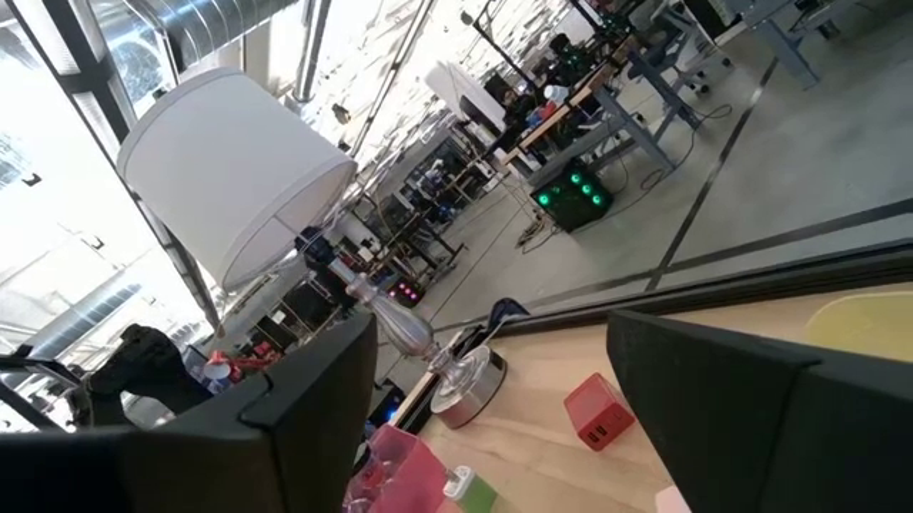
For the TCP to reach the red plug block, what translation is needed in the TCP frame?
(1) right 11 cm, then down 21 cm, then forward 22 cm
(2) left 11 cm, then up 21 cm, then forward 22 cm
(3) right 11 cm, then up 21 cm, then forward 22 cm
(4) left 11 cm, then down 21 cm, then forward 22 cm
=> 1
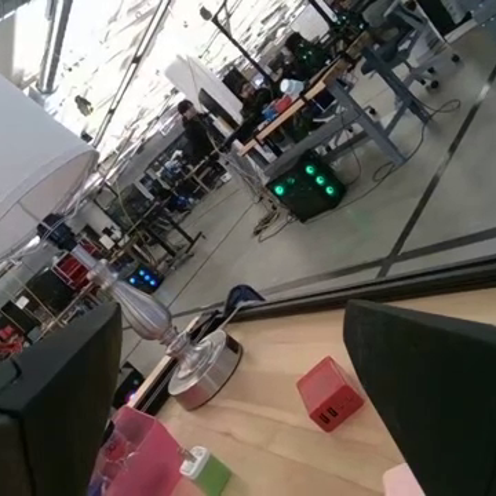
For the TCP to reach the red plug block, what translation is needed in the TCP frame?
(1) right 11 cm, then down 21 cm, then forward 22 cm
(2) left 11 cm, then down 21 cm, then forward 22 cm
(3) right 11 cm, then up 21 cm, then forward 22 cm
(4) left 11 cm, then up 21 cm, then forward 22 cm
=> 1
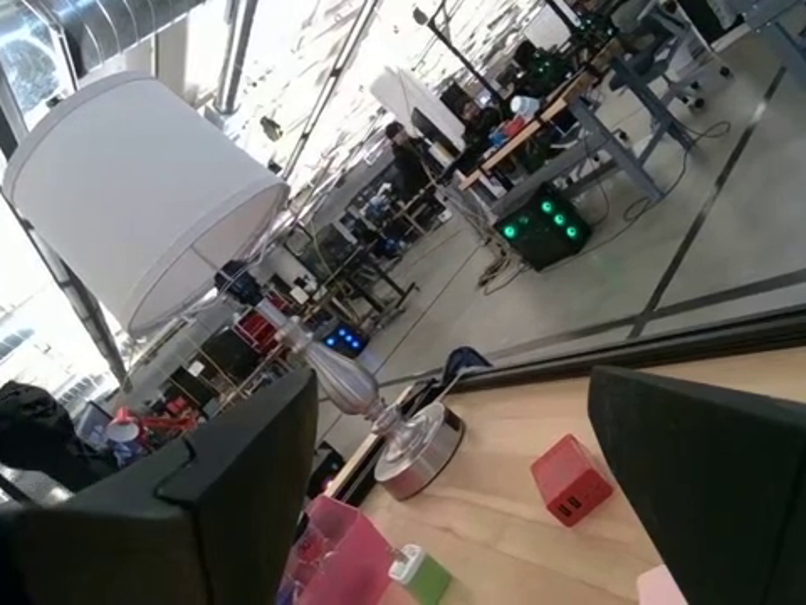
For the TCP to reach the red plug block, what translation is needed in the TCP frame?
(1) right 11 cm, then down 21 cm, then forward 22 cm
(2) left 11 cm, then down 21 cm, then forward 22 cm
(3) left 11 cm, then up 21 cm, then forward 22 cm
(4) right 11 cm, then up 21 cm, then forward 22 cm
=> 1
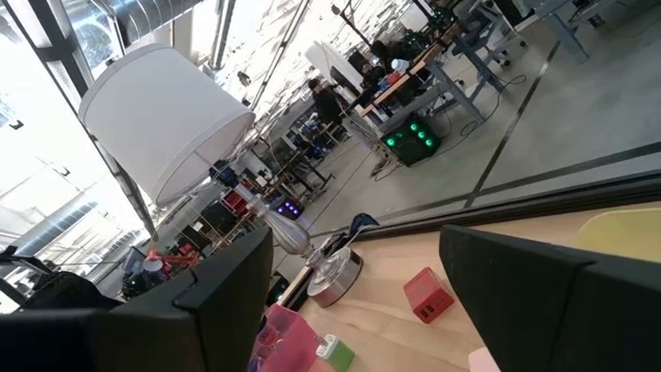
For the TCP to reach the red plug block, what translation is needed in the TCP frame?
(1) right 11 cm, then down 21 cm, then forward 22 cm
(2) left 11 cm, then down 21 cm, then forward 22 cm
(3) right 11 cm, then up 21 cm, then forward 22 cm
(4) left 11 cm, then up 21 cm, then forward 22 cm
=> 1
